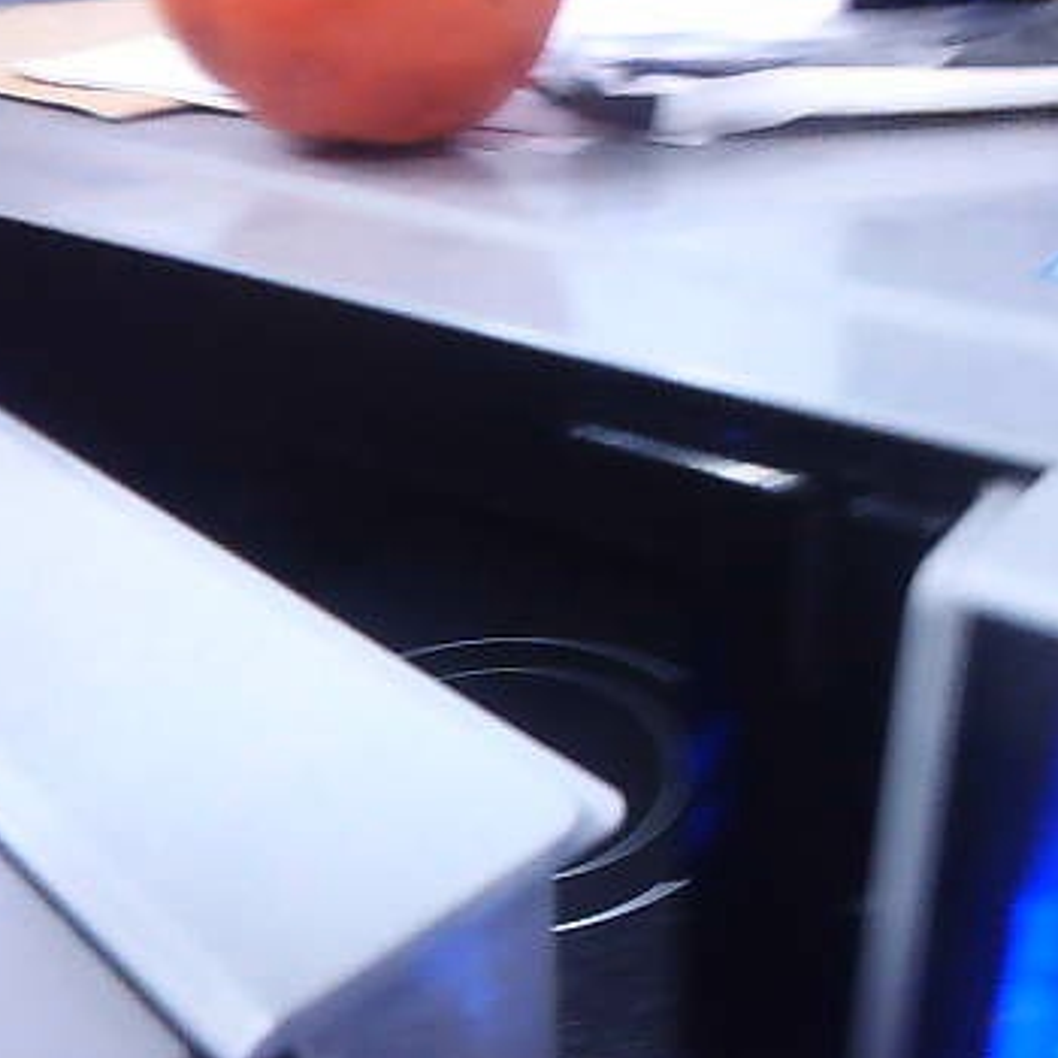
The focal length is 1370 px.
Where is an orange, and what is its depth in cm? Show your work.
Location: (361, 16)
Endpoints: (167, 30), (551, 30)
Size in the image = 551 - 167 = 384 px
Real size: about 6.8 cm
Depth = focal length * real size / size in the image = 1370 * 6.8 / 384 = 24.3 cm
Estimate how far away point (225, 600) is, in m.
0.126
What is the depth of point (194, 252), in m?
0.220
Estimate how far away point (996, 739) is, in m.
0.138
